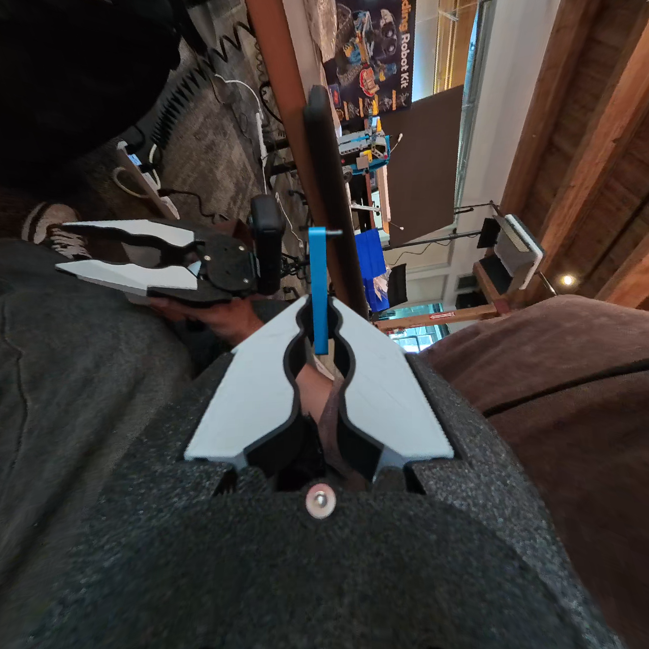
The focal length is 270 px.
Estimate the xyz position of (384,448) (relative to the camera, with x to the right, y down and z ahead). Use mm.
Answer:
(14, 30, 65)

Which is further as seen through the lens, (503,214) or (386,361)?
(503,214)

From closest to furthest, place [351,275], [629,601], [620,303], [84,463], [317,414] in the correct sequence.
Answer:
[629,601], [84,463], [317,414], [351,275], [620,303]

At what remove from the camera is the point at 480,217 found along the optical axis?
481.6cm

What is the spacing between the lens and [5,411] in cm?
17.7

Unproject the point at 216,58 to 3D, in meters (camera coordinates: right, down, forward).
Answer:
(-0.645, -1.587, 1.627)

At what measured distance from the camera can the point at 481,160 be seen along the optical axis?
4.07 metres

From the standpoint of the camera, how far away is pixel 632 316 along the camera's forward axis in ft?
0.83

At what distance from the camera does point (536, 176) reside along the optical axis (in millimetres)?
4098

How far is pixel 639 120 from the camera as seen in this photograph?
259.1 cm

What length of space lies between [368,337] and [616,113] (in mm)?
4153

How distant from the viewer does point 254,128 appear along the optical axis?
6.881 ft

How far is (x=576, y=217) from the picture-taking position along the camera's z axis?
346.6cm

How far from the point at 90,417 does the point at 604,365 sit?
1.358 feet

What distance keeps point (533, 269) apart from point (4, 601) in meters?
1.41

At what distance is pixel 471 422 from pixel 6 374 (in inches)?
10.83

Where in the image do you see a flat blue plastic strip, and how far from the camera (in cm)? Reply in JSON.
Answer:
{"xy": [318, 291], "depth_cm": 13.9}

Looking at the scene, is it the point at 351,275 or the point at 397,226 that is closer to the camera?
the point at 351,275
